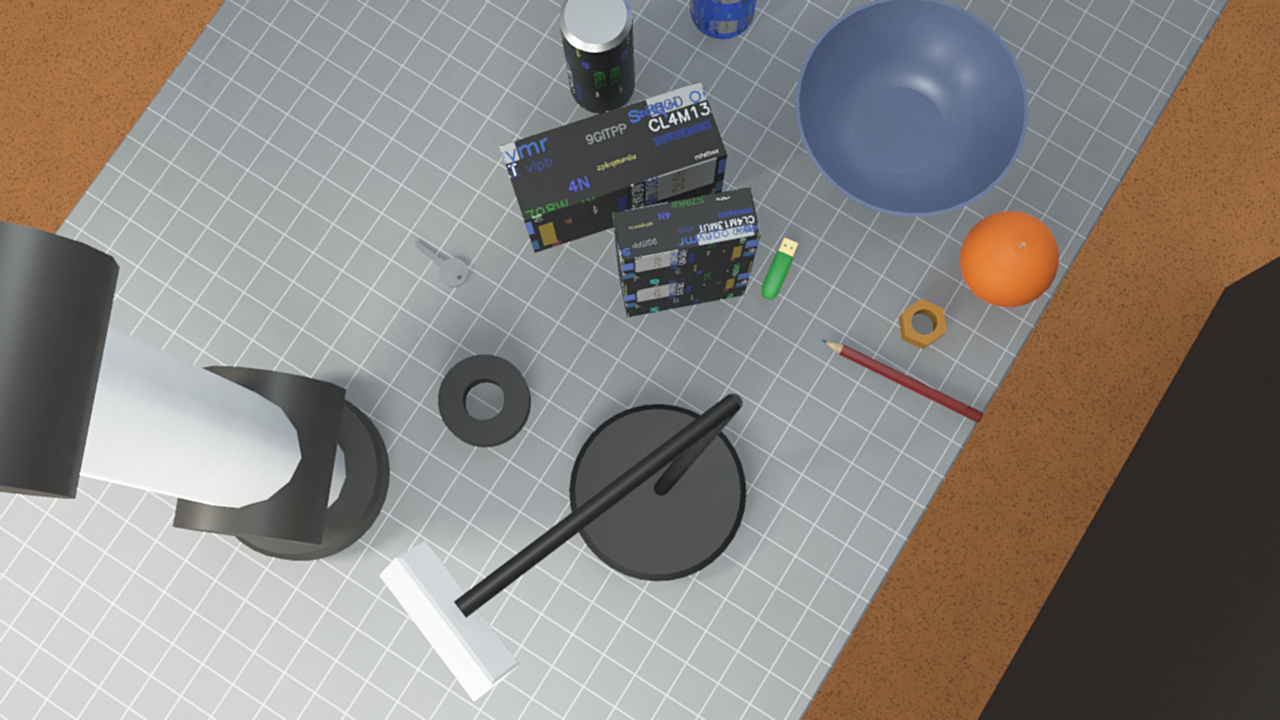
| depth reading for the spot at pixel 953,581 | 196 cm. |
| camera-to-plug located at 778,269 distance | 109 cm. |
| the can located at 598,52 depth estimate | 100 cm. |
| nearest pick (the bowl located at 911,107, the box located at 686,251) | The box. |
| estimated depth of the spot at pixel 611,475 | 106 cm. |
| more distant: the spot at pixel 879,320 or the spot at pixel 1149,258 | The spot at pixel 1149,258. |
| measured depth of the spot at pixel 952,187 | 109 cm. |
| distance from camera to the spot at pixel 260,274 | 111 cm. |
